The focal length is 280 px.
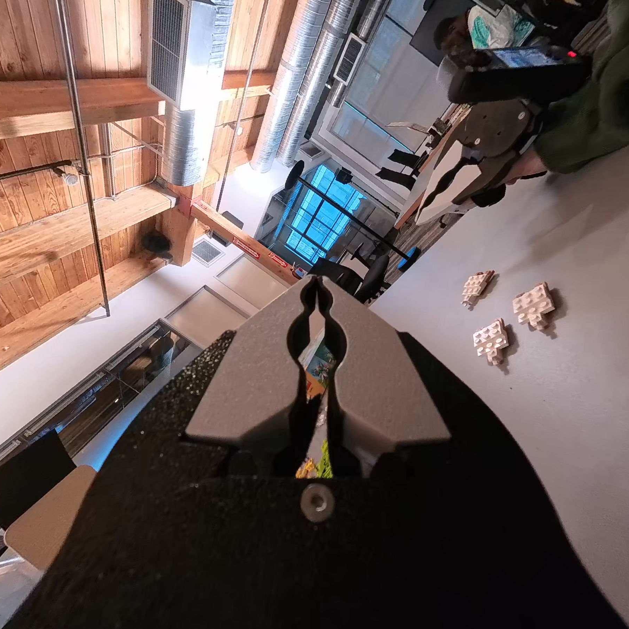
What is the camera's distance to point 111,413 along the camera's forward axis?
340.8 cm

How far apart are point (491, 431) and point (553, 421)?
0.427ft

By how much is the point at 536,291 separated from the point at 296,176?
3.776 meters

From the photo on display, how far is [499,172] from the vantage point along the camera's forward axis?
27.8 cm

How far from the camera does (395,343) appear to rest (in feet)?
0.300

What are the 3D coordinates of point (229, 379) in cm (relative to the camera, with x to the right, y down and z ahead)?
(-2.3, 1.8, 7.9)

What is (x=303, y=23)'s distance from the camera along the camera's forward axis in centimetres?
346.9

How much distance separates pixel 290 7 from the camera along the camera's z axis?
12.748 feet

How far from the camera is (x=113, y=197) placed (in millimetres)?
3244

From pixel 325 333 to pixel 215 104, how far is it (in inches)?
132.82

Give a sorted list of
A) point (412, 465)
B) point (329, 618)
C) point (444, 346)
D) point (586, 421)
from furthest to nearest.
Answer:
point (444, 346) → point (586, 421) → point (412, 465) → point (329, 618)

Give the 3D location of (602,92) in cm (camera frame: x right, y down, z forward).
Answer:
(23.0, -17.7, 21.8)

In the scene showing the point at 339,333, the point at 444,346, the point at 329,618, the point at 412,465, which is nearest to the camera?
the point at 329,618

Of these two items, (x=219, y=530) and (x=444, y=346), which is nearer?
(x=219, y=530)

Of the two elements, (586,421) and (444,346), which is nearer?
(586,421)

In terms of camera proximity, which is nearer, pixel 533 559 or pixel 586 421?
pixel 533 559

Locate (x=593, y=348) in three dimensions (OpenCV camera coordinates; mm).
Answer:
(159, 19, 161)

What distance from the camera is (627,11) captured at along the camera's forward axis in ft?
0.639

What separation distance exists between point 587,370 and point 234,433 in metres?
0.192

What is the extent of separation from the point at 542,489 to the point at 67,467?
1.856 metres

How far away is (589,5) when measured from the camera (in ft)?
6.159

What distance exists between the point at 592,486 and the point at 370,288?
2.562 meters

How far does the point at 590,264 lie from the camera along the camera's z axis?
0.199 m
